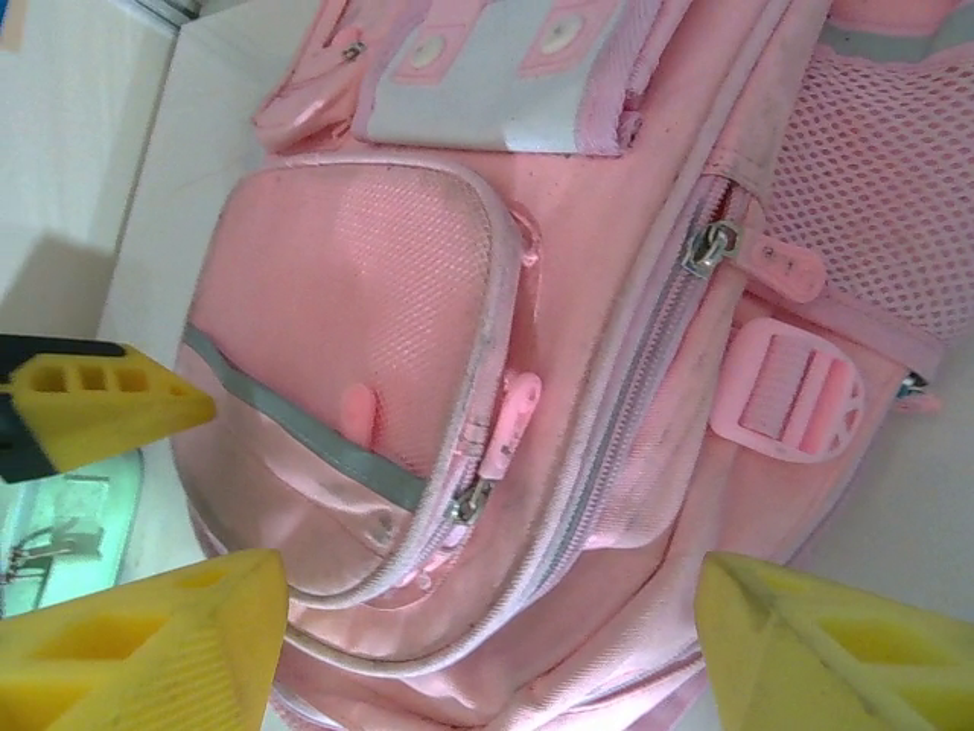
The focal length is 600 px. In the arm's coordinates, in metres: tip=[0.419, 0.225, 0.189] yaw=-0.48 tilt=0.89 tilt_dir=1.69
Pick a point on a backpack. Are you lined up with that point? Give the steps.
Backpack: at (607, 305)
Where the gripper would land, going straight down: (663, 550)
Gap right in the picture ≈ 0.000 m
Gap up in the picture ≈ 0.061 m
Picture right, in the arm's axes = (cos(yaw), sin(yaw)) = (cos(-0.48), sin(-0.48)) = (0.887, -0.462)
Picture up, in the arm's axes = (-sin(yaw), cos(yaw)) = (0.462, 0.887)
Move = gap right · picture right + gap up · picture up = 0.000 · (0.887, -0.462) + 0.061 · (0.462, 0.887) = (0.028, 0.054) m
Goal = tip + move = (0.419, 0.225) + (0.028, 0.054) = (0.447, 0.279) m
Length of the move = √(0.028² + 0.054²) = 0.061 m
Lined up (within 0.02 m)? 0.061 ≥ 0.02, so no
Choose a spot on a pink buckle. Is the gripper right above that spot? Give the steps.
Pink buckle: at (793, 389)
Where the gripper would land, going straight down: (663, 550)
Gap right in the picture ≈ 0.036 m
Gap up in the picture ≈ 0.040 m
Picture right, in the arm's axes = (cos(yaw), sin(yaw)) = (cos(-0.48), sin(-0.48)) = (0.887, -0.462)
Picture up, in the arm's axes = (-sin(yaw), cos(yaw)) = (0.462, 0.887)
Move = gap right · picture right + gap up · picture up = 0.036 · (0.887, -0.462) + 0.040 · (0.462, 0.887) = (0.050, 0.019) m
Goal = tip + move = (0.419, 0.225) + (0.050, 0.019) = (0.469, 0.244) m
Length of the move = √(0.050² + 0.019²) = 0.053 m
Lined up (within 0.02 m)? 0.053 ≥ 0.02, so no
